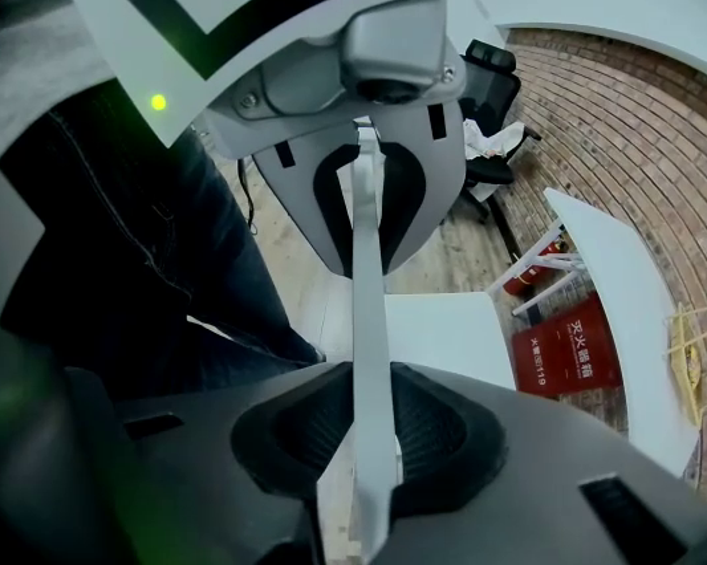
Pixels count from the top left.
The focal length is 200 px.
A string stretched from pixel [325, 175] to pixel [260, 139] would measure 0.04 m.
The real-world distance between pixel [394, 276] and pixel [271, 122] is approximately 1.01 m.
Between pixel [299, 263] and pixel [360, 273], the one closer to the camera is pixel [360, 273].
Comparing pixel [325, 175] with pixel [260, 139], the nearer to the camera is pixel [260, 139].
Between pixel [271, 122] and pixel [394, 276], the one that lies farther from the camera is pixel [394, 276].
From the viewpoint of this photo, pixel [484, 280] is 1.05 m away.
The estimated distance from pixel [299, 263] to pixel [484, 280] is 1.07 m.
